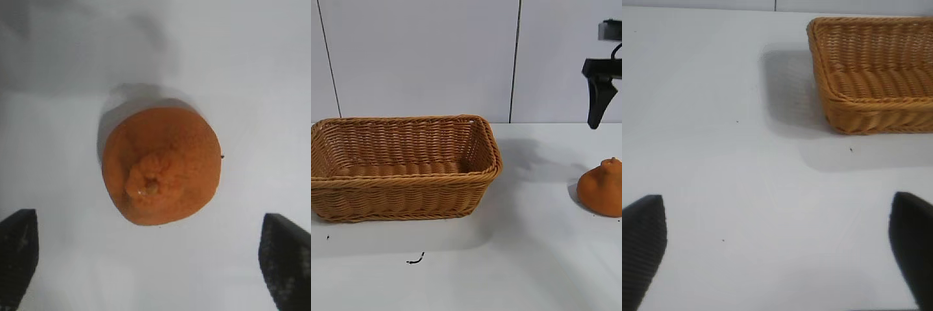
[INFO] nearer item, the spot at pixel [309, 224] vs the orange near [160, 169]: The orange near [160, 169].
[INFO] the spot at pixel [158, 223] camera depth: 23.3 cm.
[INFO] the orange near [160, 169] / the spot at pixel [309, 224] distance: 14.1 cm.
